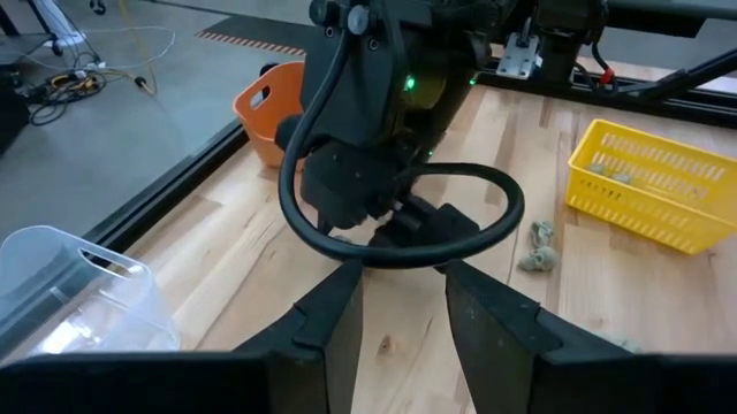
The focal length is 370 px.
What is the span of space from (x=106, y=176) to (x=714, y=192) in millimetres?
2142

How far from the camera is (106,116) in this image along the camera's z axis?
84.39 inches

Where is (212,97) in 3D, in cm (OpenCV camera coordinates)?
(-98.1, -69.8, 228.6)

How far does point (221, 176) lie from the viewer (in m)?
0.451

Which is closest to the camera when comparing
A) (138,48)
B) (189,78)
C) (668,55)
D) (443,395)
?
(443,395)

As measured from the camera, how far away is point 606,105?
0.558 metres

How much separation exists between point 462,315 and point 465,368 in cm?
1.3

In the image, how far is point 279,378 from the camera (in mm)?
37

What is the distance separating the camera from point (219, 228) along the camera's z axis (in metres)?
0.392

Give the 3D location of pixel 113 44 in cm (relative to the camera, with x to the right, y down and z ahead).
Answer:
(-201.0, -129.4, 287.0)

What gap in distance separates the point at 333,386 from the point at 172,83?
2818 mm

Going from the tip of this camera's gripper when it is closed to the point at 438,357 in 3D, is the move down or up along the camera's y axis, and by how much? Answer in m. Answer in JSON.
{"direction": "down", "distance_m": 0.097}

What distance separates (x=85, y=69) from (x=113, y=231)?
288.8 centimetres

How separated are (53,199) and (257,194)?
1801 millimetres

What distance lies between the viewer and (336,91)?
194 millimetres

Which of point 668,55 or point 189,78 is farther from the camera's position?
point 189,78

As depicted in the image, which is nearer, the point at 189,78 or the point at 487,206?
the point at 487,206

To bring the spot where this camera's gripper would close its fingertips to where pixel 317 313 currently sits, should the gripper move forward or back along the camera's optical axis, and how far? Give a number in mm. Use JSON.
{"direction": "back", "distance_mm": 38}

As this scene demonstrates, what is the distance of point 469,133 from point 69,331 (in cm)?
48.3

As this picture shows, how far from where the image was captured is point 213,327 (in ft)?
1.026

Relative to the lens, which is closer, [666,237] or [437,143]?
[437,143]

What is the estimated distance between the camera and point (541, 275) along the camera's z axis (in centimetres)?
34.7

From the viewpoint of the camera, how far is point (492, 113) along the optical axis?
548 mm

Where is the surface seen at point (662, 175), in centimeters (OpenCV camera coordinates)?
(32.7, -3.9, 41.5)

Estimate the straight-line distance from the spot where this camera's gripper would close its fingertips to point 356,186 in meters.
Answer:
0.123

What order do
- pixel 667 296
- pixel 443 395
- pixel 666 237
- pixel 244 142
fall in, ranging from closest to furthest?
1. pixel 443 395
2. pixel 667 296
3. pixel 666 237
4. pixel 244 142

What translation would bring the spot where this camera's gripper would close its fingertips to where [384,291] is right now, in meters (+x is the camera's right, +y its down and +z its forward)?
(0.001, 0.054, 0.227)
